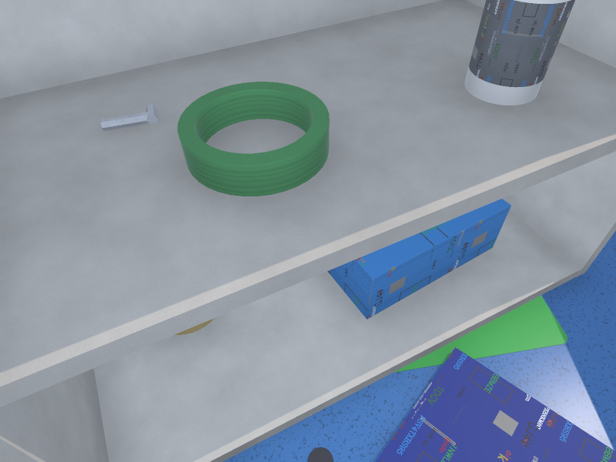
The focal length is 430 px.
* **depth of the hex key near (131,119):** 31.1 centimetres
* **the hex key near (131,119) to the spot at (489,68) dist:** 26.5 centimetres
* **lens-to-spot at (28,164) distance:** 28.6 centimetres
* **which nearer the spot at (581,272) or the spot at (4,357):** the spot at (4,357)
